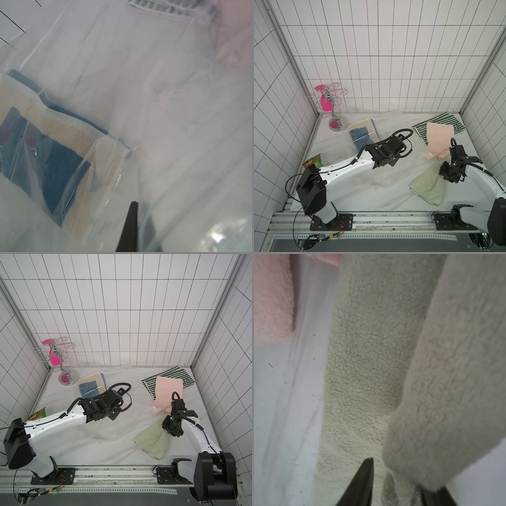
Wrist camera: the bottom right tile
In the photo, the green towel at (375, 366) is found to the left of the gripper.
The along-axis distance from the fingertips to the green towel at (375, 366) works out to 3.7 centimeters.
